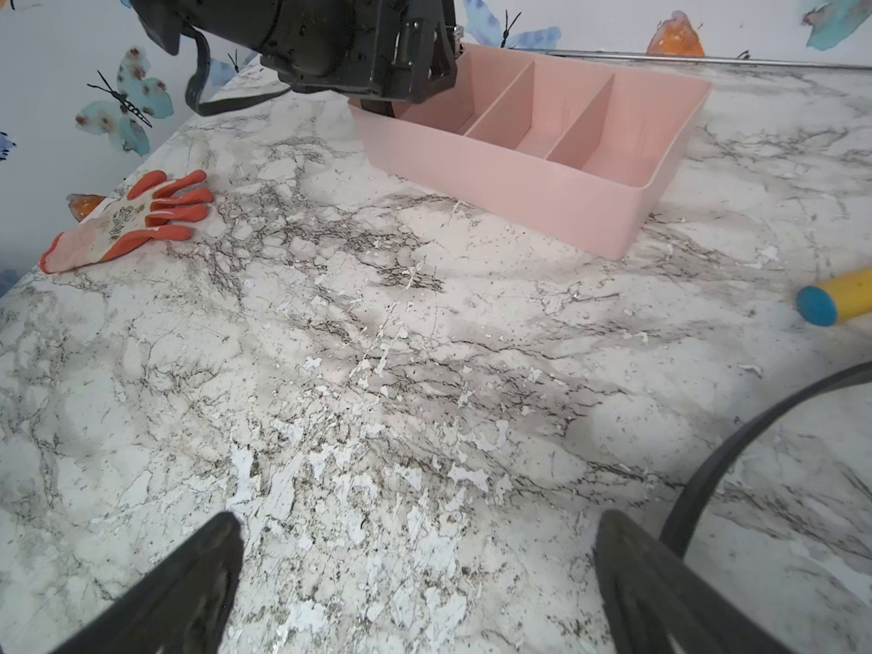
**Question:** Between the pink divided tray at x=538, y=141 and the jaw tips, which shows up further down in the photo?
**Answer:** In the photo, the jaw tips appear further down.

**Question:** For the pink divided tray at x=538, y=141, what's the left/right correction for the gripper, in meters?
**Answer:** It comes to 0.129 meters right.

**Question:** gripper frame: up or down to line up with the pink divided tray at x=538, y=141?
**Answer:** It's up in the gripper's frame.

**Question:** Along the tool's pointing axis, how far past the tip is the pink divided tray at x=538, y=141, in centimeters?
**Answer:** 35.0 centimeters in the pointing direction.

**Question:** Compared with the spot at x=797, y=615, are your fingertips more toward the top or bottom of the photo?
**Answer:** The fingertips are nearer the top of the photo than the spot at x=797, y=615.

